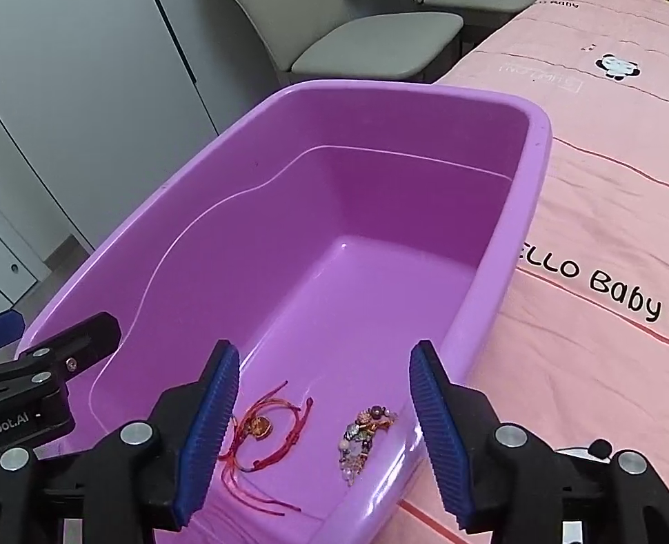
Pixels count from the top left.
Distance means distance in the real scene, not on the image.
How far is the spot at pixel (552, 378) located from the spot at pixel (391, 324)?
roughly 15.9 cm
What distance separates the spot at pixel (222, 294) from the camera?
roughly 37.2 cm
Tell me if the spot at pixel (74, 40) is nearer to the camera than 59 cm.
no
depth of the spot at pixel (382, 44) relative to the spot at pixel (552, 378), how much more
roughly 62.9 cm
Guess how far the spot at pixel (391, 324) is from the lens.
roughly 39.6 cm
